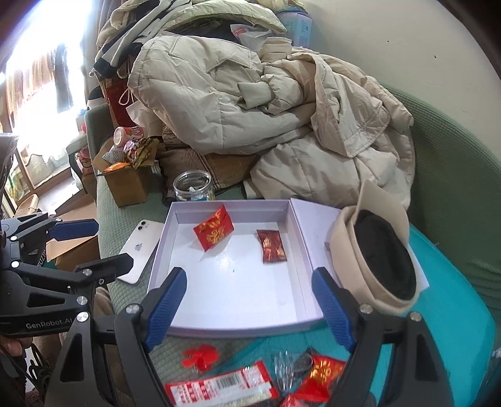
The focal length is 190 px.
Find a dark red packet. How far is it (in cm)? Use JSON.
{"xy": [272, 246], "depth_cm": 33.1}
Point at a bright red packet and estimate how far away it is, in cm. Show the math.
Position in the image: (214, 229)
Edge pixels: (207, 219), (223, 239)
Size in pixels = √((223 - 207)² + (239 - 219)²) = 26 px
True size ≈ 4.5 cm
Distance = focal length · true size / size in pixels = 190 · 4.5 / 26 = 32.9 cm
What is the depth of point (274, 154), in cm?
40.7
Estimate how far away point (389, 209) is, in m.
0.311
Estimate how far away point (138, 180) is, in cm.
38.0
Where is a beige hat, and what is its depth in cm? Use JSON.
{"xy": [373, 252], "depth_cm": 22.3}
